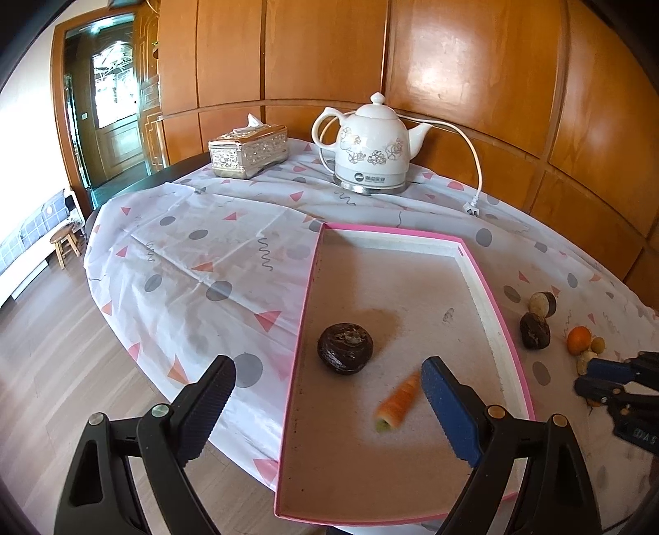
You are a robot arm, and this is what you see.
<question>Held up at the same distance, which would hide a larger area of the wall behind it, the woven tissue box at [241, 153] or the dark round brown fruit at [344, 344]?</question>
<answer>The woven tissue box</answer>
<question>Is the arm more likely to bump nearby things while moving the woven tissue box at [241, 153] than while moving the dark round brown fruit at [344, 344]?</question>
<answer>Yes</answer>
